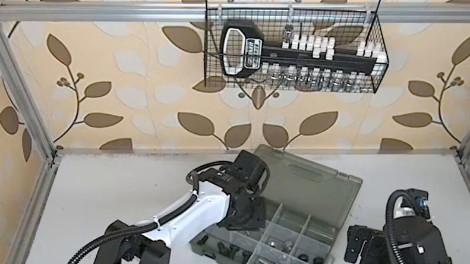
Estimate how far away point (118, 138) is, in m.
1.236
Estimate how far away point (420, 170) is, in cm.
118.2
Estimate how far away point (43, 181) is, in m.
1.235
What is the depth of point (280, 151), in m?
1.235
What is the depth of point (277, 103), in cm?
113.8
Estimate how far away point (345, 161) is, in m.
1.206
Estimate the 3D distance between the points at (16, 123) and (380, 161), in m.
0.980
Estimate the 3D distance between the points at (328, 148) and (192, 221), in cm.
72.5
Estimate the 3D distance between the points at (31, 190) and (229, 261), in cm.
62.0
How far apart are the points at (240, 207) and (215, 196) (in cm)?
8.3
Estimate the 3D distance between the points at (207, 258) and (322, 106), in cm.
50.3
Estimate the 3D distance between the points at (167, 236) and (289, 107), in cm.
67.4
